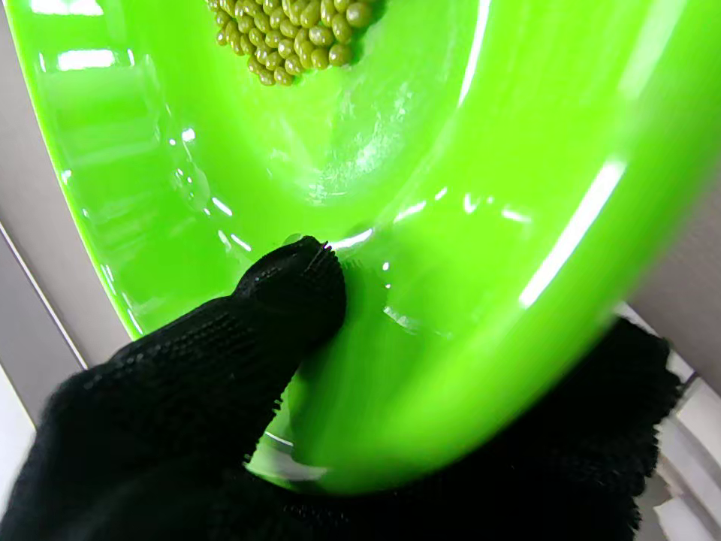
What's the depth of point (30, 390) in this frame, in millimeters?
302 mm.
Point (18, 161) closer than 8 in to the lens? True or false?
false
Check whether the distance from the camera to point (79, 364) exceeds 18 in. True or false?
false
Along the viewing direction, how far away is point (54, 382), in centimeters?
30.7 cm, roughly.
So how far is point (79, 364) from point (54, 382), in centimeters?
Approximately 2.1 cm.
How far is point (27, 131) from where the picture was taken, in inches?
Point (27, 131) sits about 15.9 in away.
